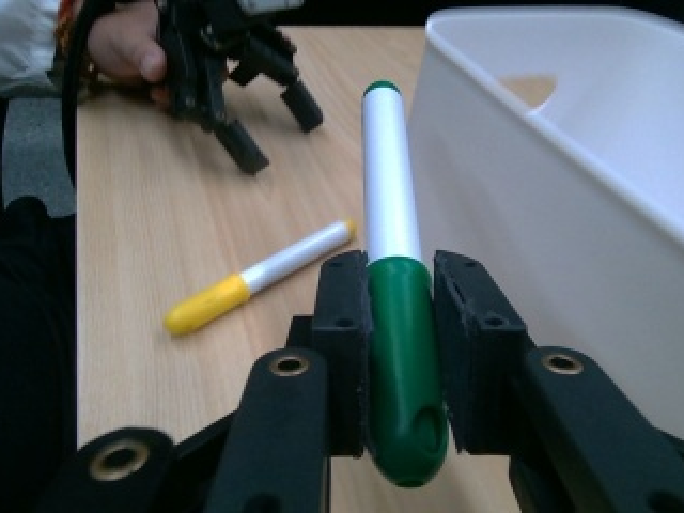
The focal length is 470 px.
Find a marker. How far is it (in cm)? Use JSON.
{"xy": [234, 291], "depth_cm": 25.8}
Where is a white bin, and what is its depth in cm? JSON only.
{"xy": [623, 193], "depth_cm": 13.8}
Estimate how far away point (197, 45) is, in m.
0.324
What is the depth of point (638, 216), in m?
0.136
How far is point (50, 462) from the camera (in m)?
0.246
